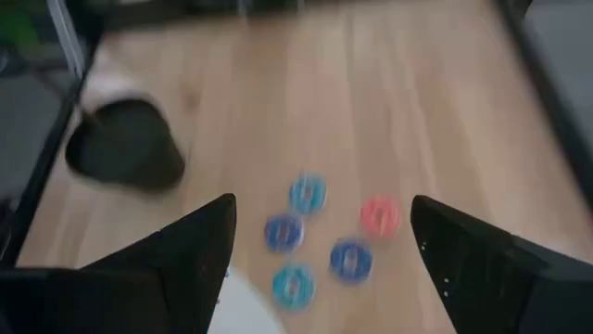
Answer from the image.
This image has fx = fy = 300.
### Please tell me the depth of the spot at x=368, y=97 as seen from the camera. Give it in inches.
Looks like 17in.

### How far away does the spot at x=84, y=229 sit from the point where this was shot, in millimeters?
415mm or so.

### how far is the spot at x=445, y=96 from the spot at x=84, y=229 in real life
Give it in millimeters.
My estimate is 539mm.

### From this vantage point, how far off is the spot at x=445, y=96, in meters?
Roughly 0.42m from the viewpoint.

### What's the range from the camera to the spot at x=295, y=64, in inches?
The depth is 19in.

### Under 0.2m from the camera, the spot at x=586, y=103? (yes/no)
no

